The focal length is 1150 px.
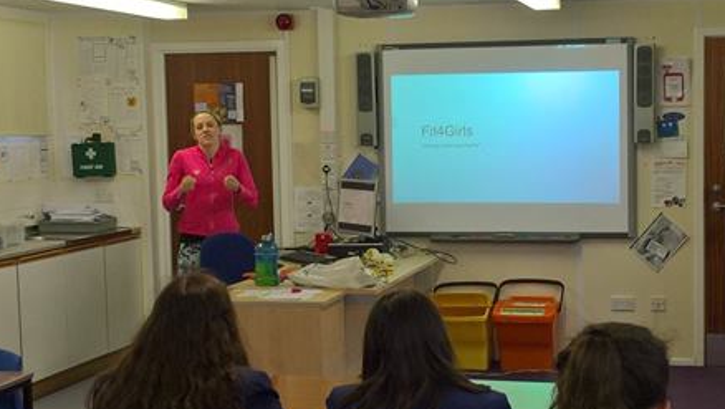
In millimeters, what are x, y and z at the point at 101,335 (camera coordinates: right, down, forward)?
(-1731, 876, 7841)

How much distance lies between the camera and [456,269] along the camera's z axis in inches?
316

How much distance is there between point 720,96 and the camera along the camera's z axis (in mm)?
7424

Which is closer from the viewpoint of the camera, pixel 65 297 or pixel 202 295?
pixel 202 295

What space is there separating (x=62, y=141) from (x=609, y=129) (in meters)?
3.88

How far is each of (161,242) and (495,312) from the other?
2.52 metres

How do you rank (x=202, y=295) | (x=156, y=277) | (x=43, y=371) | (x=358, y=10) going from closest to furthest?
(x=202, y=295), (x=358, y=10), (x=43, y=371), (x=156, y=277)

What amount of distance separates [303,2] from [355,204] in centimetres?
142

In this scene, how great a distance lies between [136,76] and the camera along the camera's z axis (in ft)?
27.3

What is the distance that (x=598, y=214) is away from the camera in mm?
7653

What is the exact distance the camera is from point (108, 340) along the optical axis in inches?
313

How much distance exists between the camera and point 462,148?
7882mm

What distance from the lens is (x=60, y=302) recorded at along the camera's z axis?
7.33 meters

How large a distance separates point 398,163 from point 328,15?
3.70ft

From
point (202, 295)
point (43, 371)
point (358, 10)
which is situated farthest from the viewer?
point (43, 371)

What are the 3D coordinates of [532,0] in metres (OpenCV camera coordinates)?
(1.00, -1.19, 6.68)

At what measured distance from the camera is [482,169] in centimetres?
787

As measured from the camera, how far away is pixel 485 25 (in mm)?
7835

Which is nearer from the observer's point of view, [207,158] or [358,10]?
[358,10]

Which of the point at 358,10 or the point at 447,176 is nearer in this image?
the point at 358,10

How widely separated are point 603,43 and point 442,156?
1339 millimetres

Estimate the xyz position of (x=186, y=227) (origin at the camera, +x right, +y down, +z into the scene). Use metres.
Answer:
(-1.10, 0.15, 7.32)

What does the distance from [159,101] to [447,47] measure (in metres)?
2.11
